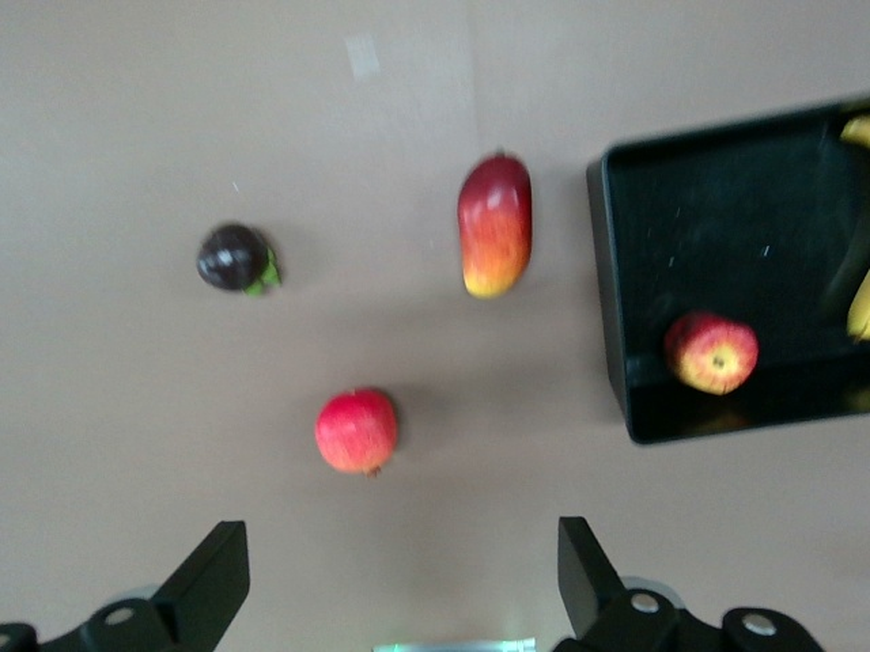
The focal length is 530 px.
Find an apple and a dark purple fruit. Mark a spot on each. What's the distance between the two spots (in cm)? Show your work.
Apple: at (711, 349), depth ≈ 44.2 cm
Dark purple fruit: at (234, 254), depth ≈ 44.8 cm
Difference in the image plane ≈ 41.3 cm
Depth difference = 44.8 - 44.2 = 0.6 cm
Distance = √(difference in the image plane² + depth difference²) = √(41.3² + 0.6²) = 41.3 cm
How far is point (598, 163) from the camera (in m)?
0.398
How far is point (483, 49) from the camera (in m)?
0.441
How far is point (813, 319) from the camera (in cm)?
49.5
